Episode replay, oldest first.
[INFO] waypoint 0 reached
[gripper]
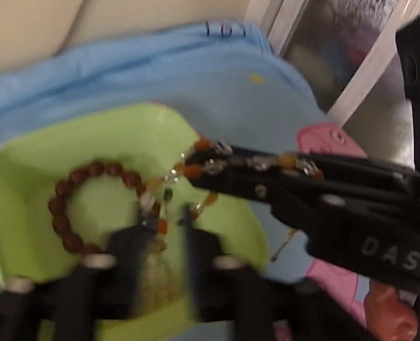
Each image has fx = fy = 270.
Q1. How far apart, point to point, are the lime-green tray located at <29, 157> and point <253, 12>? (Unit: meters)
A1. About 0.483 m

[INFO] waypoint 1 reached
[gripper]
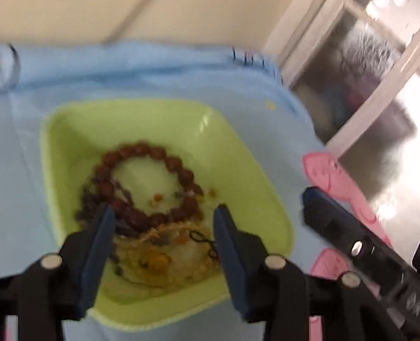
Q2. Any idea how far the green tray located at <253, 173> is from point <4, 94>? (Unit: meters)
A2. About 0.265 m

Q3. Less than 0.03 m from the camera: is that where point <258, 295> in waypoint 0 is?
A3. Nope

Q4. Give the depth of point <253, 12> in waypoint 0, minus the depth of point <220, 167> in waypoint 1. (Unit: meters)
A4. 0.200 m

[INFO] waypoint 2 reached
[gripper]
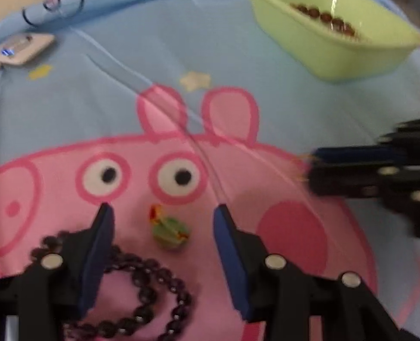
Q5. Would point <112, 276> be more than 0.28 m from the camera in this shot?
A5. Nope

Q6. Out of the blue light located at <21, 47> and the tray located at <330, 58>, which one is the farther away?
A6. The blue light

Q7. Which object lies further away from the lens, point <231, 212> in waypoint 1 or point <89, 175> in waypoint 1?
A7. Point <231, 212> in waypoint 1

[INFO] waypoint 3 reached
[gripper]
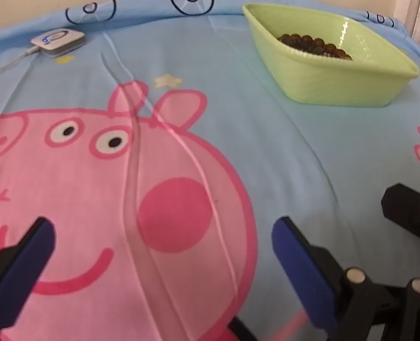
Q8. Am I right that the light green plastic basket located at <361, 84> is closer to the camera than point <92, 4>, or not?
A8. Yep

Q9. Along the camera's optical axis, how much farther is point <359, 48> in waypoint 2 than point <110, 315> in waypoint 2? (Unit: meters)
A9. About 0.062 m

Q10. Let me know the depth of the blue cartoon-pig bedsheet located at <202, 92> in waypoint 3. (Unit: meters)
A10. About 0.226 m

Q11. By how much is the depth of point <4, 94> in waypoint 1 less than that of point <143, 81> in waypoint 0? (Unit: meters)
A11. 0.115 m

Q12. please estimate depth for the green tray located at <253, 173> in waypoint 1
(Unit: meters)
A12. About 0.242 m

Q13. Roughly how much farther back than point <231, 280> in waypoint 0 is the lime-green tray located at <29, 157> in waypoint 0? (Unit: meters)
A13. About 0.101 m

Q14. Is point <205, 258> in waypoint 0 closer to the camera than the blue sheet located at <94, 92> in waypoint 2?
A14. Yep

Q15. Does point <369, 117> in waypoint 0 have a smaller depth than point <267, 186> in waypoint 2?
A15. Nope

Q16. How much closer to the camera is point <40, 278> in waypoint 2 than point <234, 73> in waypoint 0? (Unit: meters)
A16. 0.327 m

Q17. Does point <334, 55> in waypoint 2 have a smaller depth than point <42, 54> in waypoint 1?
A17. Yep

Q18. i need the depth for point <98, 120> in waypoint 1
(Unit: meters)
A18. About 0.205 m

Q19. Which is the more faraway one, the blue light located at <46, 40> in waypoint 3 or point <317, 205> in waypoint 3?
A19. The blue light located at <46, 40> in waypoint 3

